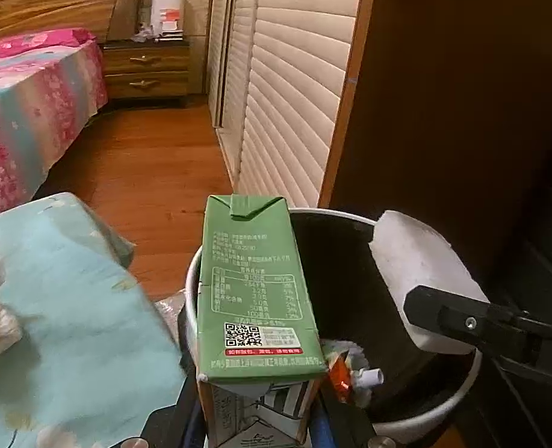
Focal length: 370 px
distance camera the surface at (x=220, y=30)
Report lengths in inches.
Looks like 67.0in.
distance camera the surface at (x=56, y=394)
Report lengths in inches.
Looks like 6.7in.
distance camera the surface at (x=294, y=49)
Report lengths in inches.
Looks like 27.1in.
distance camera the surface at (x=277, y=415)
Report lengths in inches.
Looks like 3.6in.
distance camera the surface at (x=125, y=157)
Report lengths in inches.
Looks like 58.8in.
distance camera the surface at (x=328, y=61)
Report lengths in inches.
Looks like 20.9in.
